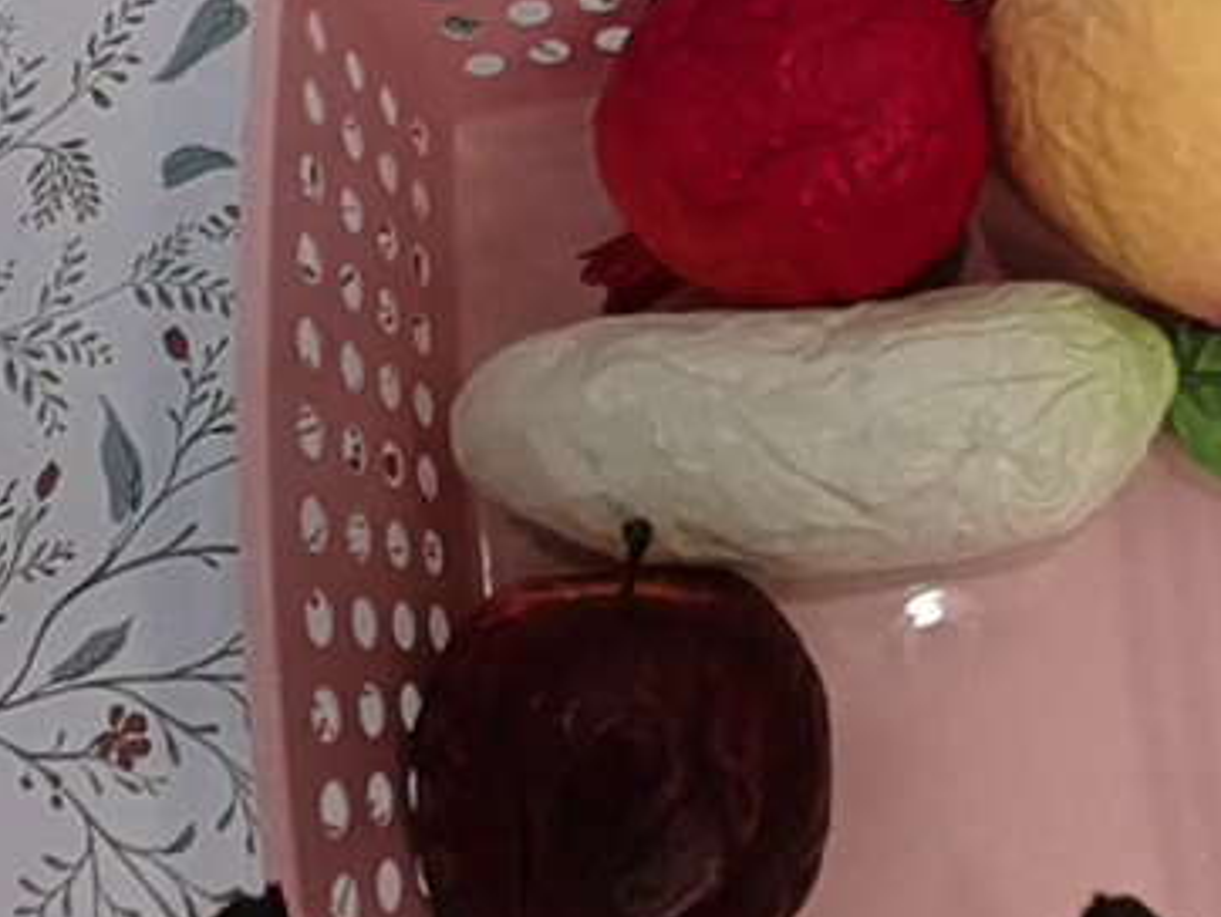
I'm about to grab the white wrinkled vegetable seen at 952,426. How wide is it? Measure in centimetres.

The white wrinkled vegetable seen at 952,426: about 4.4 centimetres.

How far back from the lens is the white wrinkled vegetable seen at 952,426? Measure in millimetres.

I'd say 182 millimetres.

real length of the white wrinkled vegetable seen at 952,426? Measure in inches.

around 4.8 inches

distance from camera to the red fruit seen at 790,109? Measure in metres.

About 0.185 metres from the camera.

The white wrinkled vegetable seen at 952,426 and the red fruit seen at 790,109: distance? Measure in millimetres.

About 58 millimetres, straight-line.

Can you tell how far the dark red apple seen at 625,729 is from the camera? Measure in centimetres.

16.3 centimetres, roughly.

